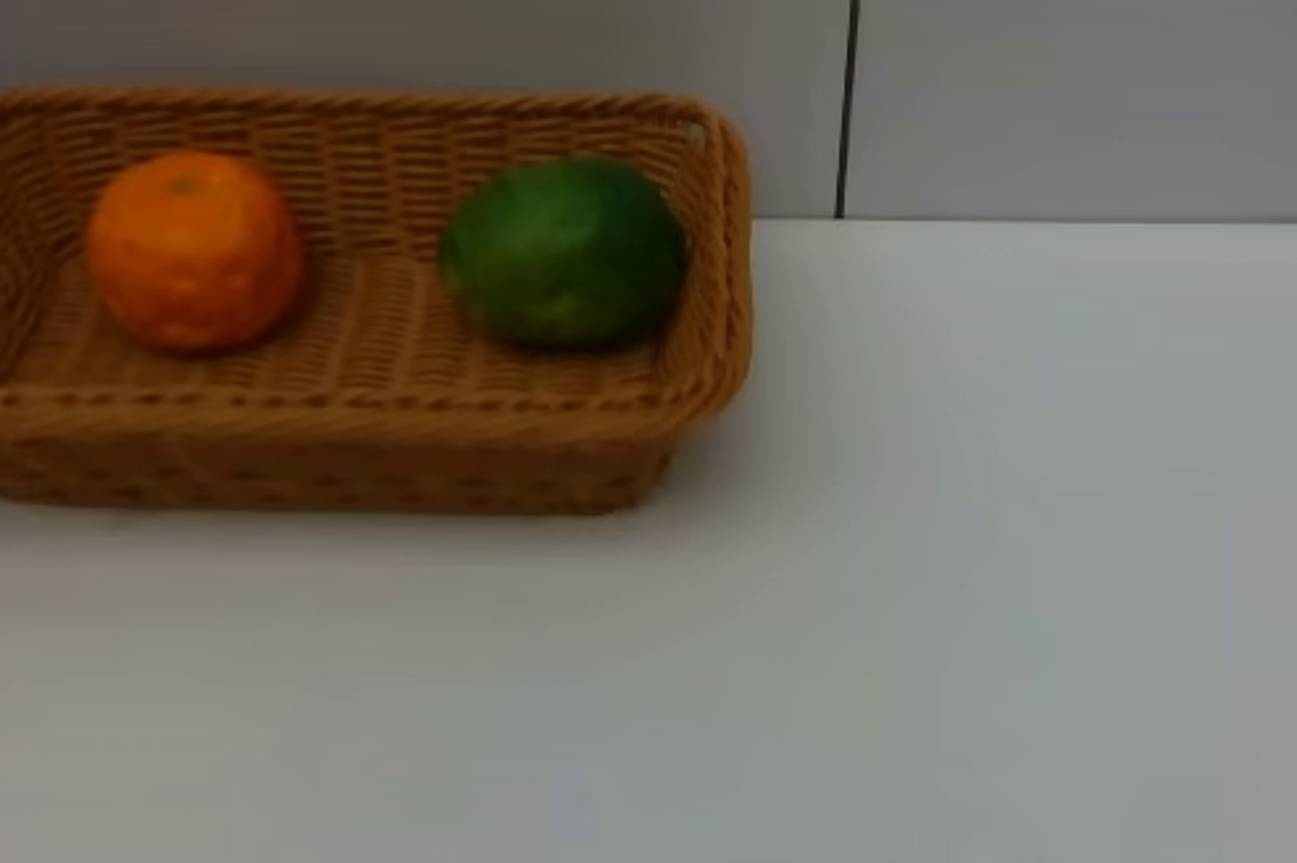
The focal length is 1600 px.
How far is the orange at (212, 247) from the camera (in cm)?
55.4
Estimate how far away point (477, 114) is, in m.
0.616
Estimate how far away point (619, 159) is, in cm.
62.2
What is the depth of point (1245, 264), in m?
0.649
